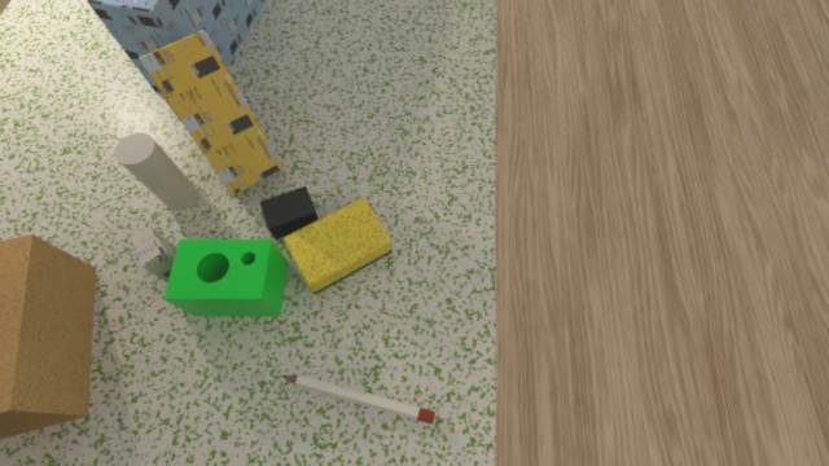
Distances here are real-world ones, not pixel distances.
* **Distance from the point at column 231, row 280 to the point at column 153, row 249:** 0.079 meters
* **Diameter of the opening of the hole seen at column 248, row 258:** 0.012 meters
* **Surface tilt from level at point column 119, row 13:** 89 deg
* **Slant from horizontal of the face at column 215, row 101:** 56 deg
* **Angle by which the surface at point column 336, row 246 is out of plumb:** 90 deg
